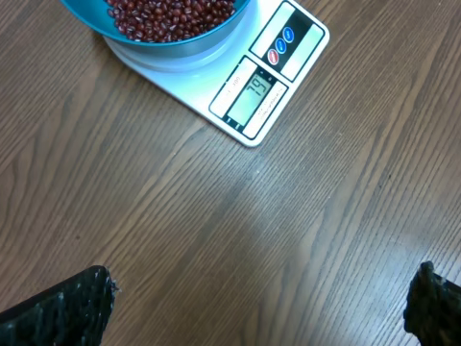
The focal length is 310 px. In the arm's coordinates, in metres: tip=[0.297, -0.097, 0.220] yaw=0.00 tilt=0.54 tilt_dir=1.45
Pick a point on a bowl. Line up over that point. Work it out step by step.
Bowl: at (201, 41)
Where the gripper would land: (248, 224)
Offset right in the image ≈ -0.041 m
Offset up in the image ≈ 0.148 m
Image right, in the arm's axes = (cos(yaw), sin(yaw)) = (cos(0.00), sin(0.00)) = (1.000, 0.000)
Image up, in the arm's axes = (-sin(yaw), cos(yaw)) = (0.000, 1.000)
Move = offset right × image right + offset up × image up = -0.041 × (1.000, 0.000) + 0.148 × (0.000, 1.000) = (-0.041, 0.148) m
Target = tip + move = (0.297, -0.097) + (-0.041, 0.148) = (0.256, 0.051) m
Distance to move = √((-0.041)² + 0.148²) = 0.154 m
Lined up before the move (within 0.02 m)? 0.154 ≥ 0.02, so no
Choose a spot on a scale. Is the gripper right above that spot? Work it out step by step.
Scale: at (235, 82)
Where the gripper would land: (248, 224)
Offset right in the image ≈ -0.015 m
Offset up in the image ≈ 0.141 m
Image right, in the arm's axes = (cos(yaw), sin(yaw)) = (cos(0.00), sin(0.00)) = (1.000, 0.000)
Image up, in the arm's axes = (-sin(yaw), cos(yaw)) = (0.000, 1.000)
Move = offset right × image right + offset up × image up = -0.015 × (1.000, 0.000) + 0.141 × (0.000, 1.000) = (-0.015, 0.141) m
Target = tip + move = (0.297, -0.097) + (-0.015, 0.141) = (0.282, 0.044) m
Distance to move = √((-0.015)² + 0.141²) = 0.142 m
Lined up (within 0.02 m)? 0.142 ≥ 0.02, so no
